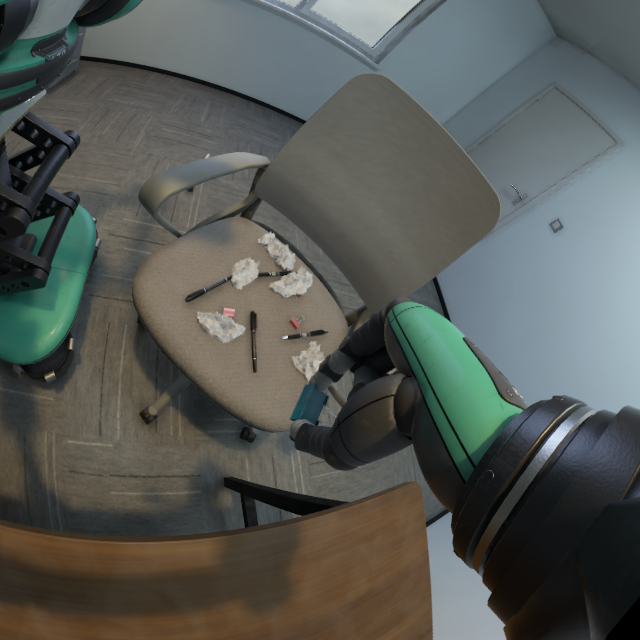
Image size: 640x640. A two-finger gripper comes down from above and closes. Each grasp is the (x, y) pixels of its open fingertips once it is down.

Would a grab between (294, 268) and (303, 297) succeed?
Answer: Yes

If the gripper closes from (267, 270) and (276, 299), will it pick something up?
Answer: No

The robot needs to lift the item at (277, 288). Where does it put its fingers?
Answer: [[293, 270], [302, 297]]

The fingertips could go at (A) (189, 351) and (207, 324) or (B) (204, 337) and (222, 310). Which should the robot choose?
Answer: B

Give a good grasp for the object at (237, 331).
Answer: [[202, 339], [232, 314]]

